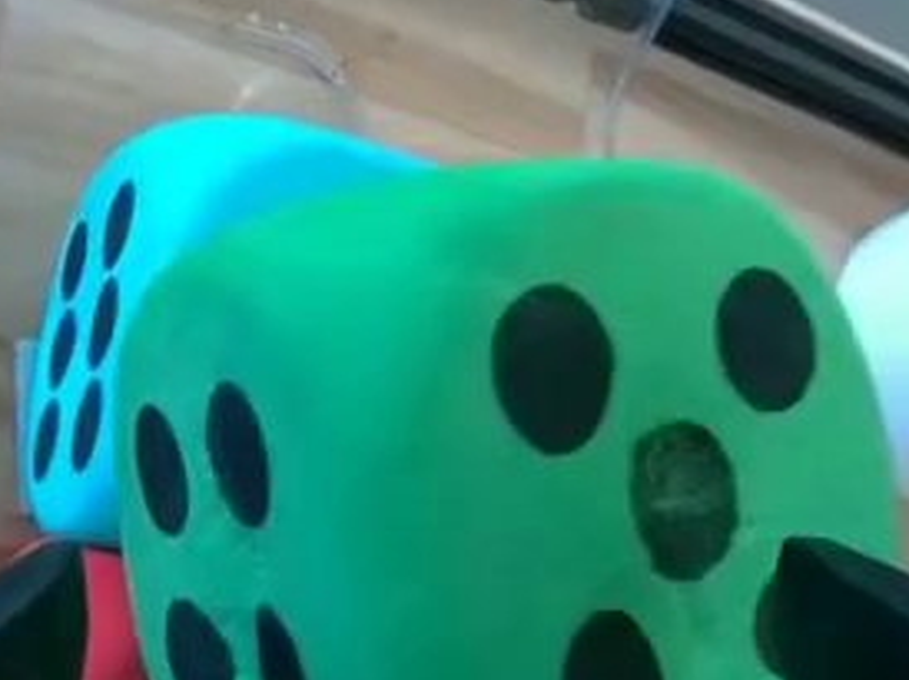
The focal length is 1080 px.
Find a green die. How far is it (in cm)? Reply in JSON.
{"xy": [499, 403], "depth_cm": 10.3}
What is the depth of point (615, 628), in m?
0.108
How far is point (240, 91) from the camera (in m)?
0.275
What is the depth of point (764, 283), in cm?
12.2
